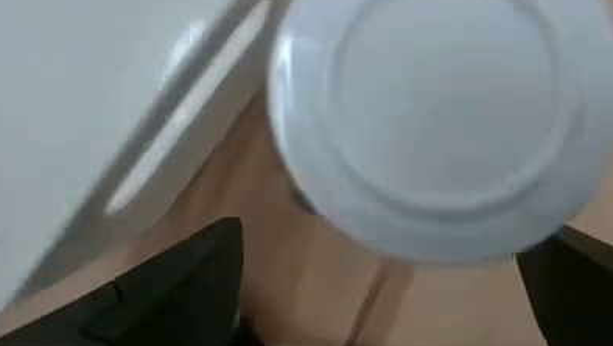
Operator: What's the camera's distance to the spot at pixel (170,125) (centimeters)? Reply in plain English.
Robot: From where the picture was taken, the spot at pixel (170,125) is about 10.1 centimeters away.
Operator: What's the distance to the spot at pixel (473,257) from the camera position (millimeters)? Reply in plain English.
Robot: The z-distance from the camera to the spot at pixel (473,257) is 61 millimeters.
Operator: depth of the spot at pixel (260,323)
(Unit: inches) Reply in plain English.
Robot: Measured from the camera, the spot at pixel (260,323) is 6.8 inches away.
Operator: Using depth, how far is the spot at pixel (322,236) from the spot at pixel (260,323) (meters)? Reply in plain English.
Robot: The distance of the spot at pixel (322,236) from the spot at pixel (260,323) is about 0.036 meters.
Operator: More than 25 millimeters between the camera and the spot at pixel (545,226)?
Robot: Yes
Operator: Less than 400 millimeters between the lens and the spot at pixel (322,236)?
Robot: Yes
